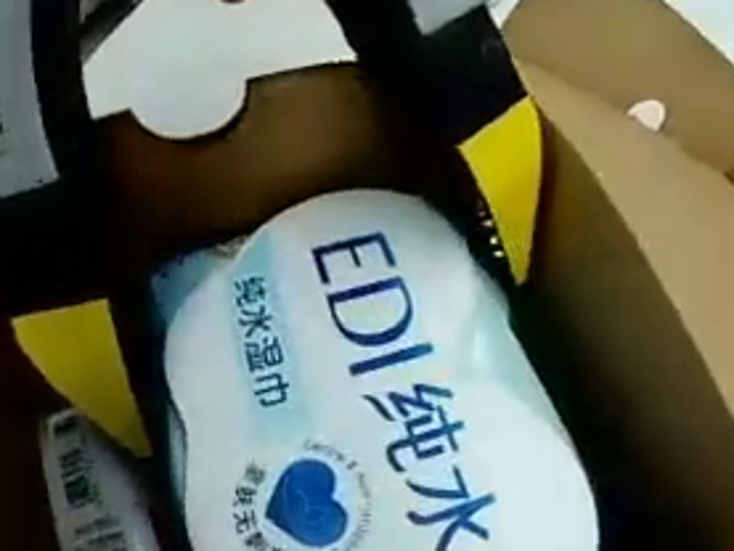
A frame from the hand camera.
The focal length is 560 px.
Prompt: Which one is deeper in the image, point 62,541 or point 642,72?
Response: point 642,72

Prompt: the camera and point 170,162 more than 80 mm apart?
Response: yes

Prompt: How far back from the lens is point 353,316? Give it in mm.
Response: 114 mm

